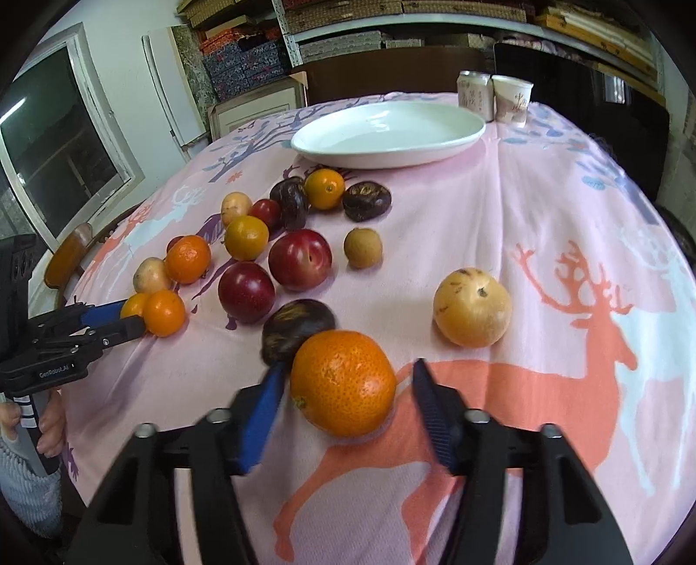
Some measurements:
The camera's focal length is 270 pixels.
[request] What distance is the white oval plate seen at 330,158 from the camera at, in metres?
[reply] Approximately 0.25 metres.
[request] Of the two, the pink deer-print tablecloth seen at 500,226 and the pitted round orange tangerine seen at 343,383, which one is farther back?
[reply] The pink deer-print tablecloth.
[request] What's the length of the vector from the pitted round orange tangerine seen at 343,383 to the spot at pixel 494,311, in metres?
[reply] Approximately 0.08 metres.
[request] camera to the spot at pixel 256,91 distance pls
Use metres.
[reply] Approximately 1.02 metres.
[request] The spot at pixel 369,257 or the spot at pixel 164,113: which one is farther away from the camera?
[reply] The spot at pixel 164,113.
[request] Give me the depth of the spot at pixel 494,311. Use metres.
[reply] Approximately 0.11 metres.
[request] Quick one: depth of the spot at pixel 284,267, in metres?
[reply] Approximately 0.16 metres.
[request] If you measured straight from the white oval plate seen at 330,158 to the pink deer-print tablecloth seen at 500,226 with a ruler, what would you get, in metres?
[reply] Approximately 0.18 metres.
